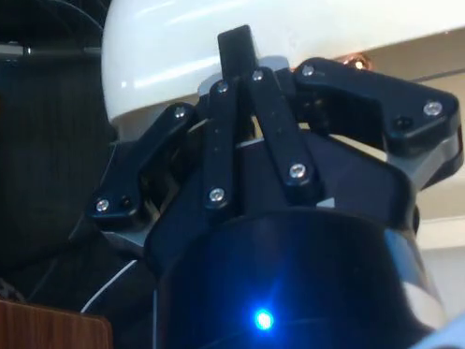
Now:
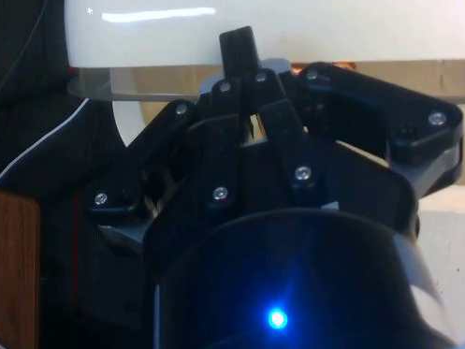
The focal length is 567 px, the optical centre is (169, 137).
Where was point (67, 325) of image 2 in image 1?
out of view
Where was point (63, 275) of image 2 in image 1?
out of view
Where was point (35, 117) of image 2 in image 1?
[113, 259]
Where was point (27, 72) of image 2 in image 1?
hidden
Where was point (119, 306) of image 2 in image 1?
out of view
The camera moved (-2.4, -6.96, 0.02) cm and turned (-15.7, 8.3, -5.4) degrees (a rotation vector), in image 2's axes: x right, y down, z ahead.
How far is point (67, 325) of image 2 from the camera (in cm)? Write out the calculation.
In image 1: out of view, so can't triangulate
Depth: about 176.9 cm
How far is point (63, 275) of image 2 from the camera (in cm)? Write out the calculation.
In image 1: out of view, so can't triangulate
Depth: about 175.8 cm
